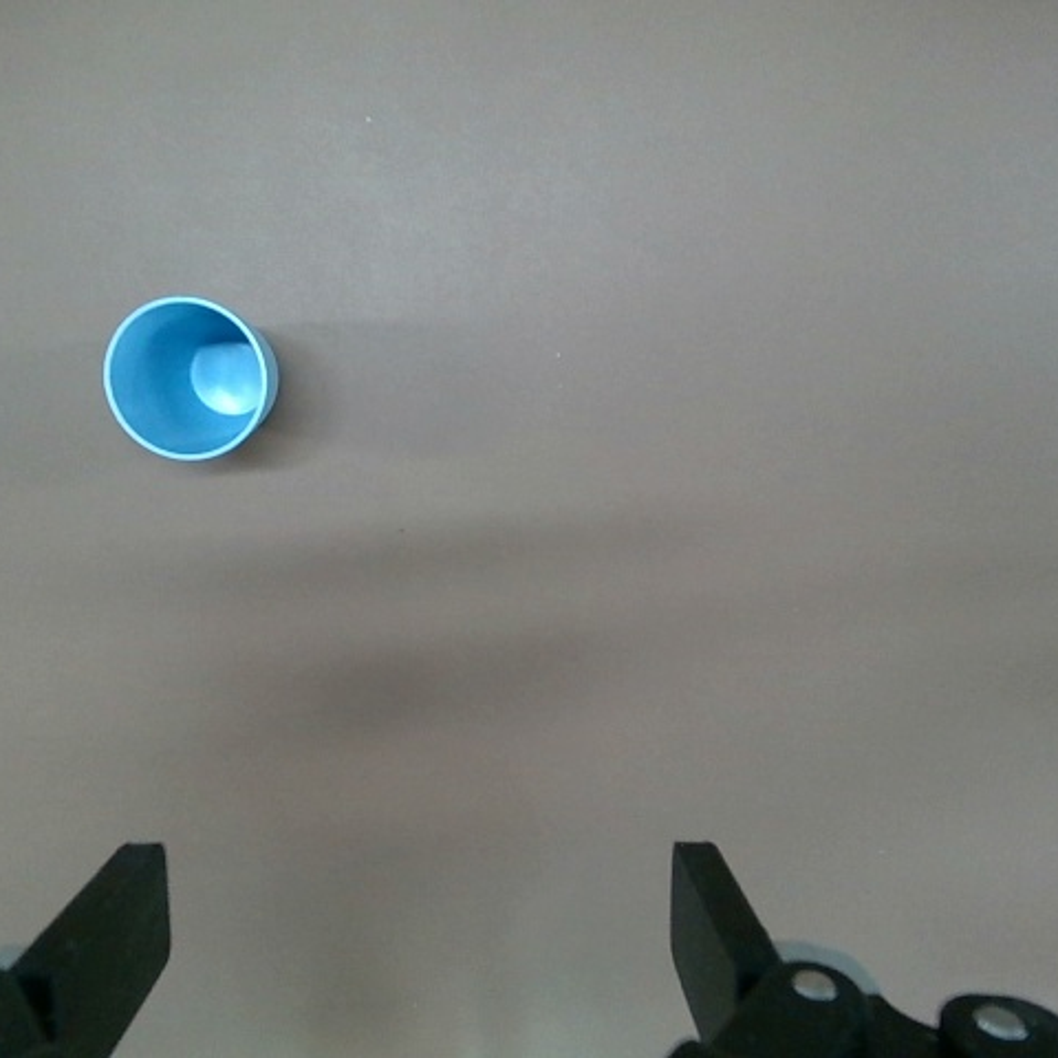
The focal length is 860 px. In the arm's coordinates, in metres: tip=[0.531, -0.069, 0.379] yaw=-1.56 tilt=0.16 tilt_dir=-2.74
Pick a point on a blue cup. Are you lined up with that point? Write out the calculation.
Blue cup: pixel (188, 373)
Where the gripper would land: (421, 494)
Error right in the picture ≈ -0.137 m
Error up in the picture ≈ 0.079 m
Picture right, in the arm's axes = (cos(yaw), sin(yaw)) = (cos(-1.56), sin(-1.56)) = (0.011, -1.000)
Picture up, in the arm's axes = (-sin(yaw), cos(yaw)) = (1.000, 0.011)
Move = error right × picture right + error up × picture up = -0.137 × (0.011, -1.000) + 0.079 × (1.000, 0.011) = (0.077, 0.138) m
New position = tip + move = (0.531, -0.069) + (0.077, 0.138) = (0.608, 0.069) m
Length of the move = √(0.077² + 0.138²) = 0.158 m
Lined up (within 0.02 m)? 0.158 ≥ 0.02, so no
